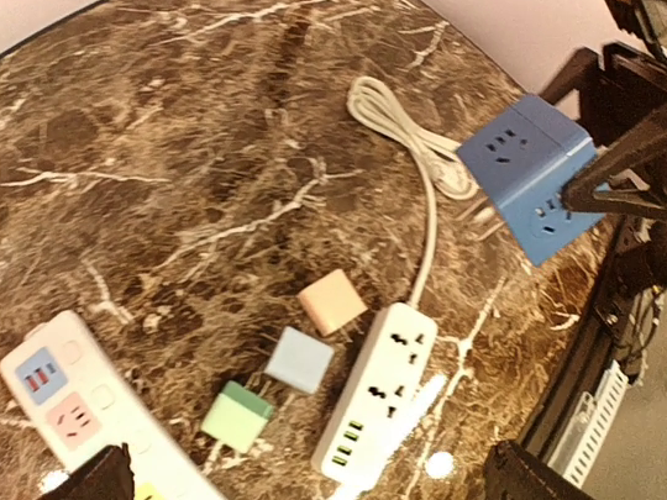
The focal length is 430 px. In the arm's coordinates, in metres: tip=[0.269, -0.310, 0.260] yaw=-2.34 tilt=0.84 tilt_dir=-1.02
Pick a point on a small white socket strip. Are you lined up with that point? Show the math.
Small white socket strip: pixel (355, 446)
Where the gripper would land if lowered vertically: (233, 435)
Gap right in the image ≈ 0.094 m
Gap up in the image ≈ -0.009 m
Image right, in the arm's axes = (cos(yaw), sin(yaw)) = (cos(-2.34), sin(-2.34)) = (-0.696, -0.718)
Image up, in the arm's axes = (-sin(yaw), cos(yaw)) = (0.718, -0.696)
Move = gap right * image right + gap up * image up = 0.094 * (-0.696, -0.718) + (-0.009) * (0.718, -0.696) = (-0.072, -0.061) m
Target = tip + move = (0.269, -0.310) + (-0.072, -0.061) = (0.197, -0.371) m
Length of the move = sqrt((-0.072)^2 + (-0.061)^2) = 0.094 m
Lined up (within 0.02 m)? 0.094 >= 0.02, so no
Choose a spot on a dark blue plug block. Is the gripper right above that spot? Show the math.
Dark blue plug block: pixel (525, 156)
Where the gripper would land if lowered vertically: (233, 435)
Gap right in the image ≈ 0.112 m
Gap up in the image ≈ 0.124 m
Image right, in the arm's axes = (cos(yaw), sin(yaw)) = (cos(-2.34), sin(-2.34)) = (-0.696, -0.718)
Image up, in the arm's axes = (-sin(yaw), cos(yaw)) = (0.718, -0.696)
Move = gap right * image right + gap up * image up = 0.112 * (-0.696, -0.718) + 0.124 * (0.718, -0.696) = (0.011, -0.167) m
Target = tip + move = (0.269, -0.310) + (0.011, -0.167) = (0.280, -0.477) m
Length of the move = sqrt(0.011^2 + (-0.167)^2) = 0.167 m
Lined up (within 0.02 m)? 0.167 >= 0.02, so no
